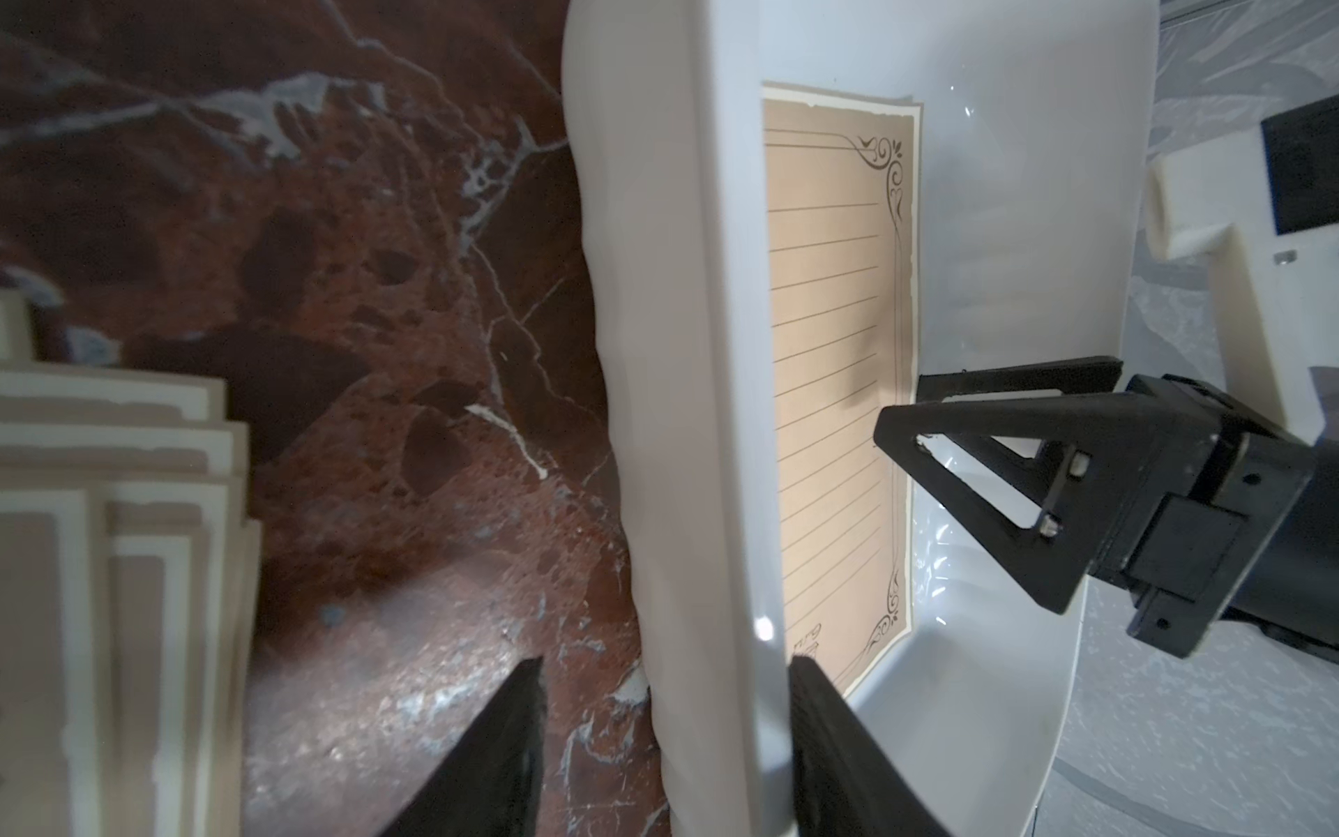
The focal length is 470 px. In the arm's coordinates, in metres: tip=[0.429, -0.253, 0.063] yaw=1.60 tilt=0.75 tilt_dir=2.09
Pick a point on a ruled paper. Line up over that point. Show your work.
Ruled paper: at (839, 152)
Spot straight below the gripper: (667, 681)
Gap right in the image ≈ 0.117 m
Gap up in the image ≈ 0.131 m
Image right, in the arm's axes = (cos(yaw), sin(yaw)) = (cos(1.60), sin(1.60)) = (-0.029, 1.000)
Image up, in the arm's axes = (-sin(yaw), cos(yaw)) = (-1.000, -0.029)
Move = gap right × image right + gap up × image up = 0.117 × (-0.029, 1.000) + 0.131 × (-1.000, -0.029) = (-0.134, 0.113) m
Goal = tip + move = (0.429, -0.253) + (-0.134, 0.113) = (0.295, -0.140) m
Length of the move = √((-0.134)² + 0.113²) = 0.175 m
Lined up before the move (within 0.02 m)? 0.175 ≥ 0.02, so no
